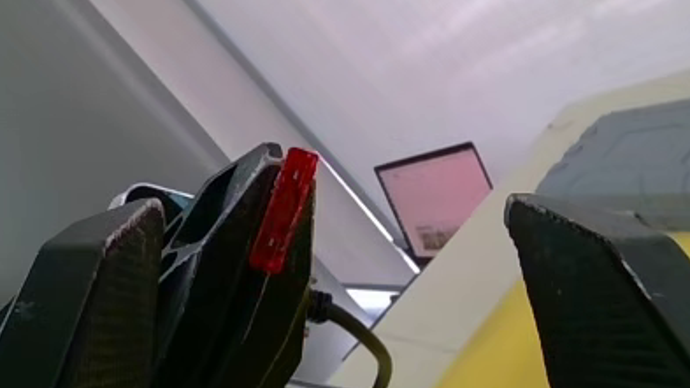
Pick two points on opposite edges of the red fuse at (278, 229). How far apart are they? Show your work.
True span ≈ 2.2 cm
Endpoints: (263, 271), (306, 152)
Span in pixels = √((306 − 263)² + (271 − 152)²) = 127 px
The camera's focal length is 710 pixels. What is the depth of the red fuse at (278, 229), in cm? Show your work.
Distance from the camera = focal length × true span / span in pixels = 710 × 2.2 / 127 = 12.3 cm
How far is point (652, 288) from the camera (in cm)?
7.0
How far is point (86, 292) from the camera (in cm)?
7.0
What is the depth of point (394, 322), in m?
0.764
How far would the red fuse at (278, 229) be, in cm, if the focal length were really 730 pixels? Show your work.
Distance from the camera = focal length × true span / span in pixels = 730 × 2.2 / 127 = 12.6 cm
